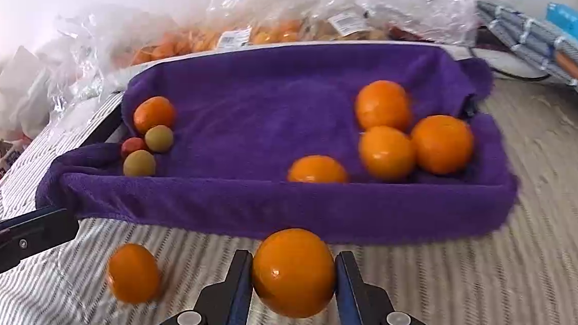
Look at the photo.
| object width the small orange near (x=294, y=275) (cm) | 2.9 |
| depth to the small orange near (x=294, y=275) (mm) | 102 |
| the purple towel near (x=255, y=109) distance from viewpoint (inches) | 11.2 |
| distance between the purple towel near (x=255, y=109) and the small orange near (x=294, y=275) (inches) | 8.3 |
